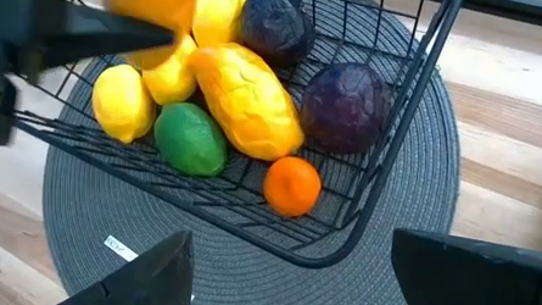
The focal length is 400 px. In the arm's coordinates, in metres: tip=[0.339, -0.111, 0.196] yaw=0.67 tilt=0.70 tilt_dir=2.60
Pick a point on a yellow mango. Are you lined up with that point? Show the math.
Yellow mango: at (245, 101)
Spot straight below the gripper: (331, 266)
Error right in the image: about -0.064 m
Error up in the image: about 0.126 m
Image right, in the arm's axes = (cos(yaw), sin(yaw)) = (cos(0.67), sin(0.67)) = (0.784, 0.621)
Image up, in the arm's axes = (-sin(yaw), cos(yaw)) = (-0.621, 0.784)
Move = error right * image right + error up * image up = -0.064 * (0.784, 0.621) + 0.126 * (-0.621, 0.784) = (-0.128, 0.059) m
Target = tip + move = (0.339, -0.111) + (-0.128, 0.059) = (0.211, -0.052) m
Distance to move = sqrt((-0.128)^2 + 0.059^2) = 0.141 m
Lined up (within 0.02 m)? 0.141 >= 0.02, so no
